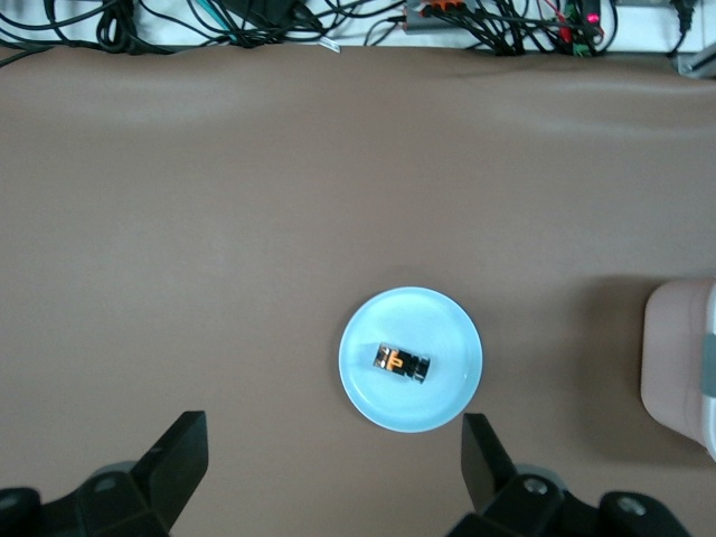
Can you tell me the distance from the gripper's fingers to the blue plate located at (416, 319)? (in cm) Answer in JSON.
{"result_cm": 41.5}
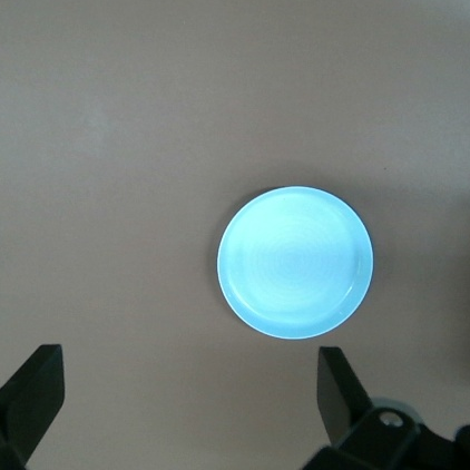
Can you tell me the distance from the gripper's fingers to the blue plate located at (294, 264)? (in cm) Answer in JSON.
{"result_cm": 37.8}
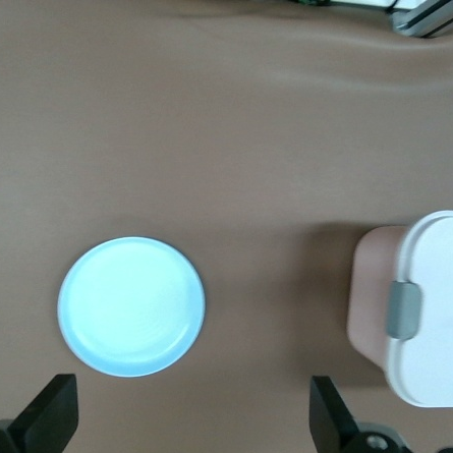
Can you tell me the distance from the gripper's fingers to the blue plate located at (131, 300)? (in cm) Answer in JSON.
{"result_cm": 37.7}
